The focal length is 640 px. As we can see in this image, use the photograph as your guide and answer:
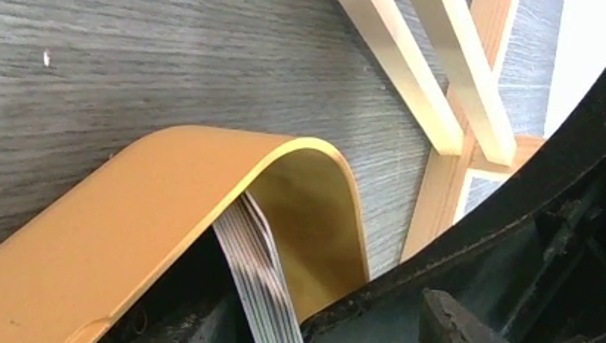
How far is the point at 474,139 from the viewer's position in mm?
335

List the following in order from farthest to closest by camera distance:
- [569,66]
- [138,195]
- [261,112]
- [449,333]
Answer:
[569,66] → [261,112] → [138,195] → [449,333]

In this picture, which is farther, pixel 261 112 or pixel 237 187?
pixel 261 112

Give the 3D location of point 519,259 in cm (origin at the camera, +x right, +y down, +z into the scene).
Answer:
(5.9, 2.4, 16.9)

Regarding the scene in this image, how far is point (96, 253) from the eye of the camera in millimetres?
112

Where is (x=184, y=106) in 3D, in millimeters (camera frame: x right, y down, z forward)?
(-31, -17, 173)

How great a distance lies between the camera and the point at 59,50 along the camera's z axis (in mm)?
138

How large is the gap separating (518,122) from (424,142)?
0.22 m

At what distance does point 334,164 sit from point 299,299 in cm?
5.3

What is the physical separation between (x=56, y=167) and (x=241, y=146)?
0.04m

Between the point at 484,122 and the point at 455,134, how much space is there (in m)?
0.04

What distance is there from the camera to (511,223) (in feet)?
0.54

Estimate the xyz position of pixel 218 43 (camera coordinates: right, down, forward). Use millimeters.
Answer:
(-23, -35, 182)

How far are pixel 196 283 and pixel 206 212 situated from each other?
0.03 m

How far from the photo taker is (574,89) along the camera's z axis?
63.7cm

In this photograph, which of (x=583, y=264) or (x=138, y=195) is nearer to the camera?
(x=138, y=195)

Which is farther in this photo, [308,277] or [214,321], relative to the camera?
[308,277]

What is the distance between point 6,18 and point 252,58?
0.08 m

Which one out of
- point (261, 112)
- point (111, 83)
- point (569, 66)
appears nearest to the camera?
point (111, 83)

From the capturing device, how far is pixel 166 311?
14.0 centimetres

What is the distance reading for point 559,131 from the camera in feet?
0.56

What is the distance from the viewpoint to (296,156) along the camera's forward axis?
15.5 centimetres

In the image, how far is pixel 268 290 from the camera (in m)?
0.14
